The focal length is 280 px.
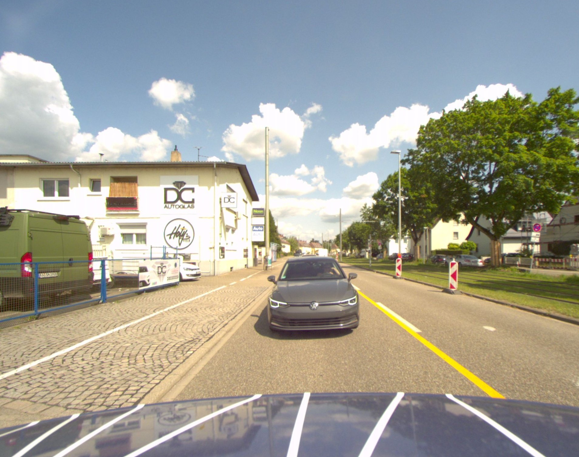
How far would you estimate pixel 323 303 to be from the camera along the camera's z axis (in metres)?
4.75

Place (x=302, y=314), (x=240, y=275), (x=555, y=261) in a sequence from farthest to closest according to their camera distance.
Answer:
(x=555, y=261) > (x=240, y=275) > (x=302, y=314)

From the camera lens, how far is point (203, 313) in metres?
7.59

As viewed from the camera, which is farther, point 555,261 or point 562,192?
point 555,261

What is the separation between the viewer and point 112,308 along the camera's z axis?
8.23 metres

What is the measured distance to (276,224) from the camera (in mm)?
75505

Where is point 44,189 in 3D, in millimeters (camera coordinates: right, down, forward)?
(-16163, -2444, 19903)

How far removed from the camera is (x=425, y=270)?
79.5ft

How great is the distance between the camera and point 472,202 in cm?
2529

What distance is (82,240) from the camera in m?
8.79

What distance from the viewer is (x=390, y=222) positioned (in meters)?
52.9

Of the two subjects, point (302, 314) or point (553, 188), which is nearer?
point (302, 314)

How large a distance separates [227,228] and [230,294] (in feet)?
32.2

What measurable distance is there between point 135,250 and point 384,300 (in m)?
16.3

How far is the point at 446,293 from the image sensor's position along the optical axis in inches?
388

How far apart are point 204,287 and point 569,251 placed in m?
35.5

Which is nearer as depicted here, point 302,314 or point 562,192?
point 302,314

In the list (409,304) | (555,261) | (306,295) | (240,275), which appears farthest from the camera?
(555,261)

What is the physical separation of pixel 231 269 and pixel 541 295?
18235 mm

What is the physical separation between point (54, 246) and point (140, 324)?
3685 mm

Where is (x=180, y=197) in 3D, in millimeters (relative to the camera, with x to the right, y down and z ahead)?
(-6912, -1902, 18591)

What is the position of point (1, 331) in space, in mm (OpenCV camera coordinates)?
(-5891, 2140, 5932)

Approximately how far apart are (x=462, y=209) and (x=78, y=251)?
25.3m
